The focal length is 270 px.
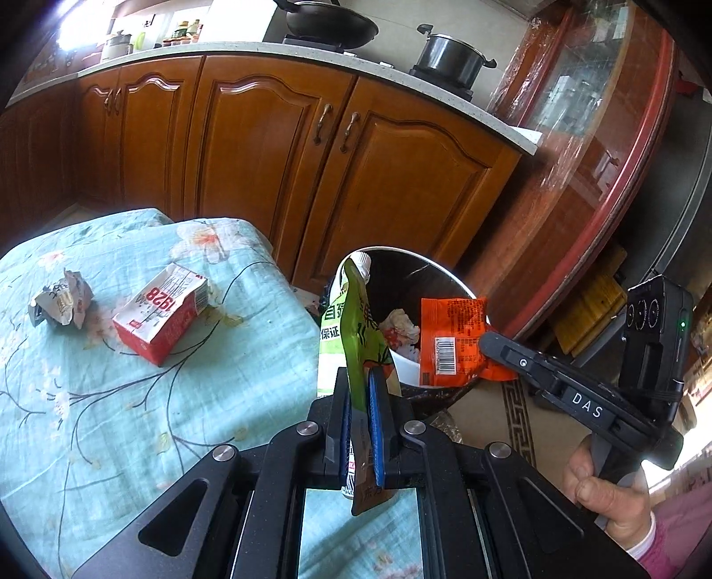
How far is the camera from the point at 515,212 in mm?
637

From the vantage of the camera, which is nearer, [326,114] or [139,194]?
[326,114]

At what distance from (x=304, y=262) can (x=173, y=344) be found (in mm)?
677

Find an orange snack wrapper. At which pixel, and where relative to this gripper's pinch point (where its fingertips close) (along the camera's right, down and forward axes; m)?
[452, 332], offset (0.068, -0.015, 0.064)

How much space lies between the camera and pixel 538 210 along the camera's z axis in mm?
539

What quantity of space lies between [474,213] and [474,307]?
56.4 centimetres

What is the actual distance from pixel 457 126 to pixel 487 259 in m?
0.384

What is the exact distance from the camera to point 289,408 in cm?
18.8

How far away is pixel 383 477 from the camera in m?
0.063

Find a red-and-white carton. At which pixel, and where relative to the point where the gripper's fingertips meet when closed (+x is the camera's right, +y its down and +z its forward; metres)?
(160, 311), offset (-0.153, -0.030, 0.042)

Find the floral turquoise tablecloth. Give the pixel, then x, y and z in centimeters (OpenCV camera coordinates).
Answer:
(133,401), at (-16.6, 7.0, 14.1)

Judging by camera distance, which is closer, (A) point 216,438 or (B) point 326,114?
(A) point 216,438

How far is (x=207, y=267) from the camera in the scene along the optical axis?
0.257 m

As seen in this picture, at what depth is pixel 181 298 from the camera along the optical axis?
0.189 meters

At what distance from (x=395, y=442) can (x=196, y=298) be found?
0.674 ft

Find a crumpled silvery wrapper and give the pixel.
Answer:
(60,303)

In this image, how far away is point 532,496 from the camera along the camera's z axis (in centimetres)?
4.6

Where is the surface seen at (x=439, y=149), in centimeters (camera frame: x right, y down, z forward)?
(19.1, -37.1, 56.6)

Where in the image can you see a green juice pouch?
(356, 329)

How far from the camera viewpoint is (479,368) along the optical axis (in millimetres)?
181

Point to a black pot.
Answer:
(450, 55)

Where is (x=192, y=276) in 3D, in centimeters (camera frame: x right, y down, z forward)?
(-14.7, -2.5, 20.8)

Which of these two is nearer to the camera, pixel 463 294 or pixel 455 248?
pixel 463 294
